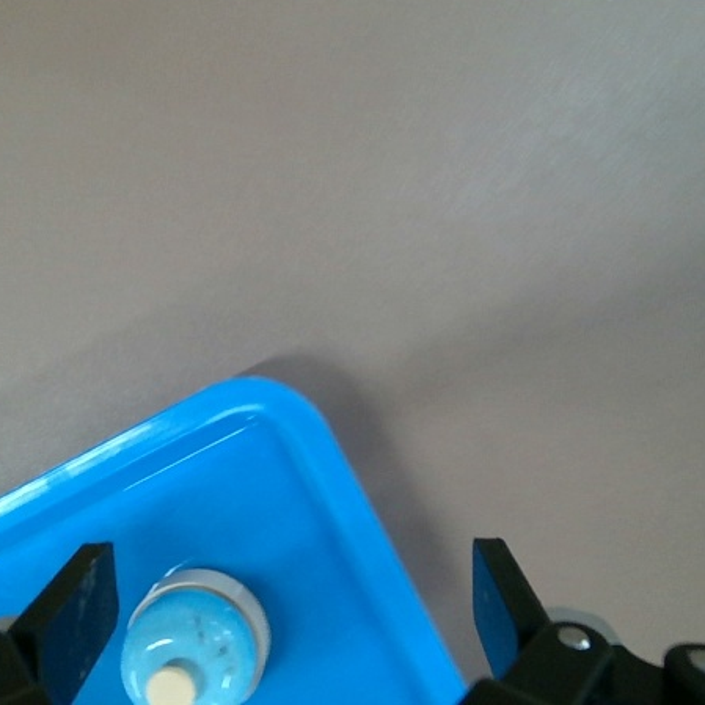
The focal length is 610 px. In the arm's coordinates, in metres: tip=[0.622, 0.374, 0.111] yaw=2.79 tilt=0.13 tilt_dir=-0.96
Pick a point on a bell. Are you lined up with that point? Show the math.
Bell: pixel (198, 660)
Going straight down, the gripper lands at: (327, 468)
Error right in the picture ~ -0.055 m
Error up in the picture ~ -0.081 m
Picture right, in the arm's axes = (cos(yaw), sin(yaw)) = (cos(2.79), sin(2.79)) = (-0.939, 0.344)
Picture up, in the arm's axes = (-sin(yaw), cos(yaw)) = (-0.344, -0.939)
Move = error right * picture right + error up * picture up = -0.055 * (-0.939, 0.344) + (-0.081) * (-0.344, -0.939) = (0.080, 0.057) m
New position = tip + move = (0.622, 0.374) + (0.080, 0.057) = (0.702, 0.431) m
Length of the move = sqrt(0.080**2 + 0.057**2) = 0.098 m
Lined up (within 0.02 m)? 0.098 >= 0.02, so no
